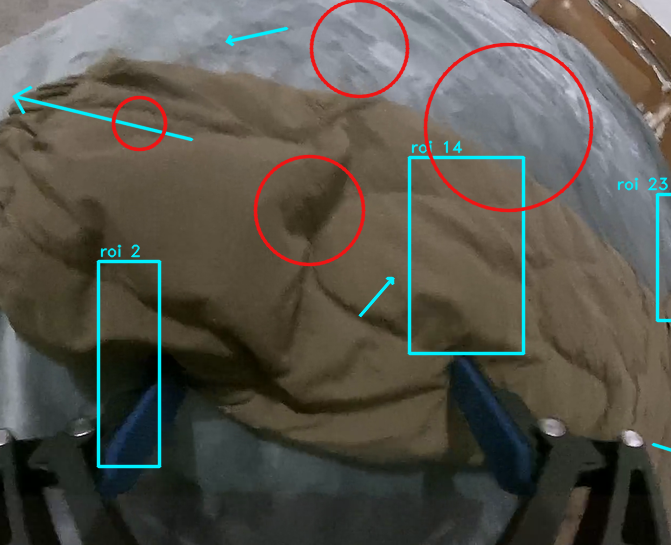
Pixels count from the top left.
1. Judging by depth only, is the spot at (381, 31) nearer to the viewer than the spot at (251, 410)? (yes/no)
No.
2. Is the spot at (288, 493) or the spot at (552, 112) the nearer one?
The spot at (288, 493).
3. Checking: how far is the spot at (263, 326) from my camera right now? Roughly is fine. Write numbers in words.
Eight centimetres.
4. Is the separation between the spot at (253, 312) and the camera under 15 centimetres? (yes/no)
Yes.
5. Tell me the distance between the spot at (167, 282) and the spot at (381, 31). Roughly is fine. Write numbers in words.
Twenty-six centimetres.
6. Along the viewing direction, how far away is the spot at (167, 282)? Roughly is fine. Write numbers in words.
Seven centimetres.
